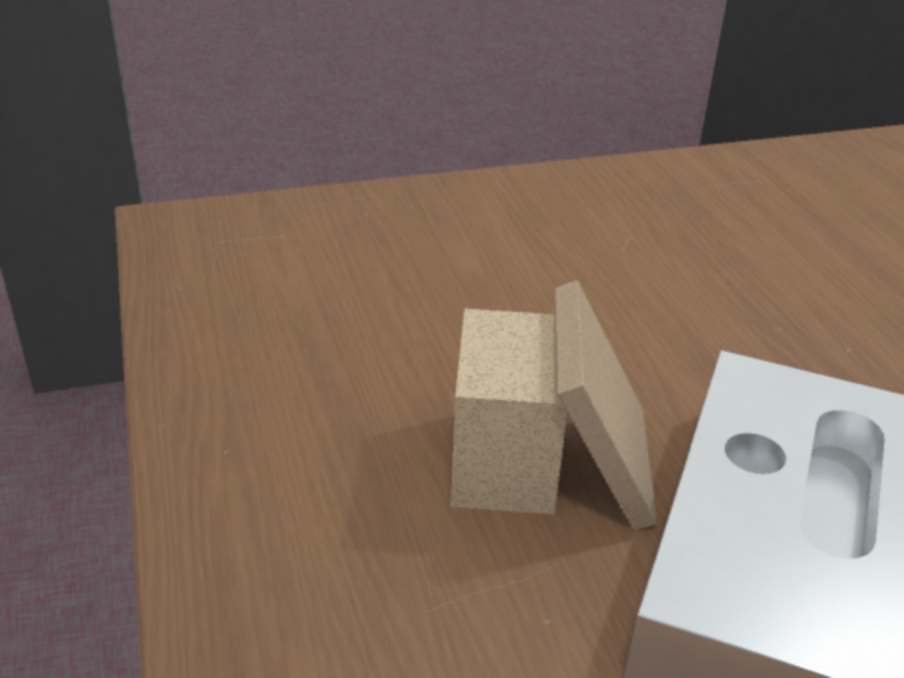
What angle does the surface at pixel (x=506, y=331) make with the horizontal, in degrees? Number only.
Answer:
0
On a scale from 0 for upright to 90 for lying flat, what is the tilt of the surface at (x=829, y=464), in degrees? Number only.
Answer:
90
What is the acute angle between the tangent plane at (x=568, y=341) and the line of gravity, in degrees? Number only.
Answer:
61
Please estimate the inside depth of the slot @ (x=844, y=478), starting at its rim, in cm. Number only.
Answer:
2.1
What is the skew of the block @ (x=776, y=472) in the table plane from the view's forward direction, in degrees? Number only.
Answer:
20
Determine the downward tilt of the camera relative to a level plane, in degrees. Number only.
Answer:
36
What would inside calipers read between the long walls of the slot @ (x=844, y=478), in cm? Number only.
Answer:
2.8
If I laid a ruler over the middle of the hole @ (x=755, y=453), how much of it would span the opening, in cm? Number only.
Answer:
2.5
